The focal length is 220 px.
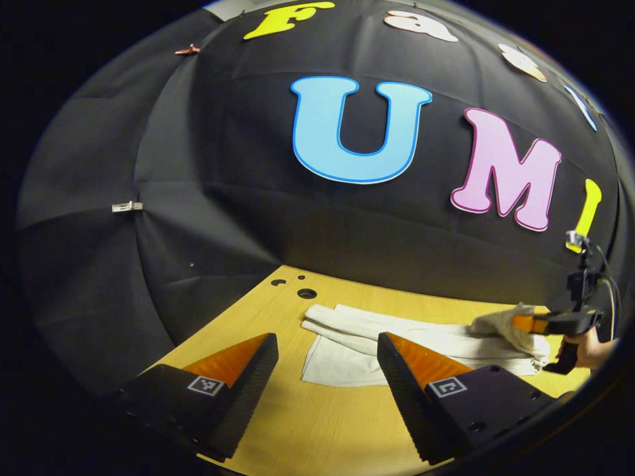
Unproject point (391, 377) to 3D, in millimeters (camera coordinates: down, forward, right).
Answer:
(98, 98, 44)

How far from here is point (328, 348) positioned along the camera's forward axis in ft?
1.21

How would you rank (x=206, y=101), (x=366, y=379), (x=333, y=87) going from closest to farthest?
(x=366, y=379) < (x=333, y=87) < (x=206, y=101)

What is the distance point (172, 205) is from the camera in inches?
21.83

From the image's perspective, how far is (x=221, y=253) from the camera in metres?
0.65

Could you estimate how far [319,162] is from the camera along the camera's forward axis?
1.551 feet

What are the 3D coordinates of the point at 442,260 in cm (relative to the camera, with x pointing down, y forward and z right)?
(6.8, 50.4, 34.3)

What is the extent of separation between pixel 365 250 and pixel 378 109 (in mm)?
418

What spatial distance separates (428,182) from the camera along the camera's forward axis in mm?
422

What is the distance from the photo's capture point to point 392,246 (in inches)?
21.19

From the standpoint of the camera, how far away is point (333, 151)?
45.2cm

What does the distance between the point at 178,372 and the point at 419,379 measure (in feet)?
0.40

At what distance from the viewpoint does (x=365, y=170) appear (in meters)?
0.45

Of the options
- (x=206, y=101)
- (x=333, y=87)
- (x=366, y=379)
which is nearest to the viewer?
(x=366, y=379)

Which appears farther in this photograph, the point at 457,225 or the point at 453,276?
the point at 453,276

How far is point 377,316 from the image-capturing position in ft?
1.56

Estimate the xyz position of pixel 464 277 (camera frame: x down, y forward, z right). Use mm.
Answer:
(133, 507, 431)

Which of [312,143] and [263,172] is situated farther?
[263,172]

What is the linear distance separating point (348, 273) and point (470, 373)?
581 mm

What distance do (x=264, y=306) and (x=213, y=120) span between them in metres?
0.63

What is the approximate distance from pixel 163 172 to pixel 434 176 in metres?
0.76

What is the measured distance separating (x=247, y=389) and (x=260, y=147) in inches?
22.59

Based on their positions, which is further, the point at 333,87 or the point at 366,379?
the point at 333,87
